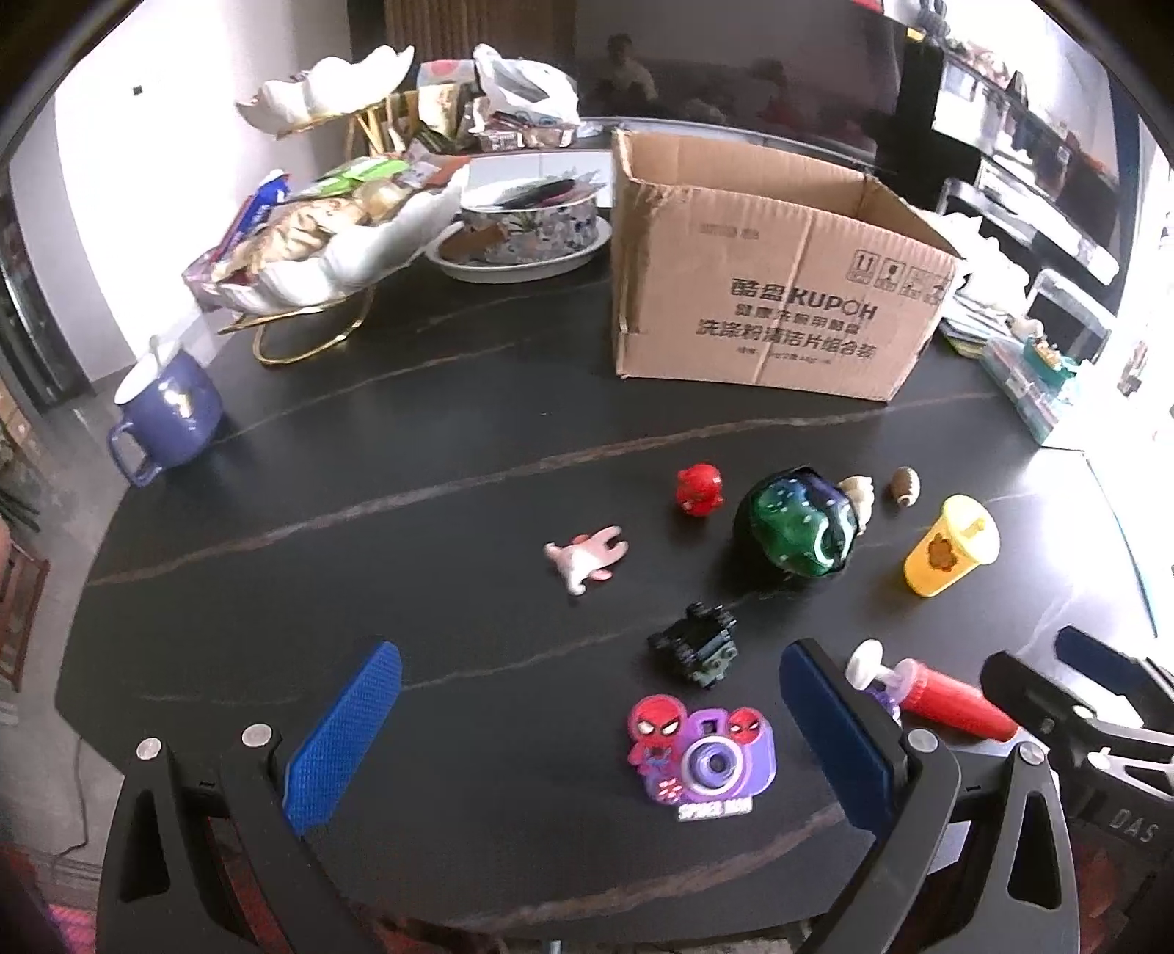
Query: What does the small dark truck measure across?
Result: About 1.3 inches.
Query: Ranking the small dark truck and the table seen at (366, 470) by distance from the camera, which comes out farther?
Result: The table.
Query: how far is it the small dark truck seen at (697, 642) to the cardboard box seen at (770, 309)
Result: About 8.2 inches.
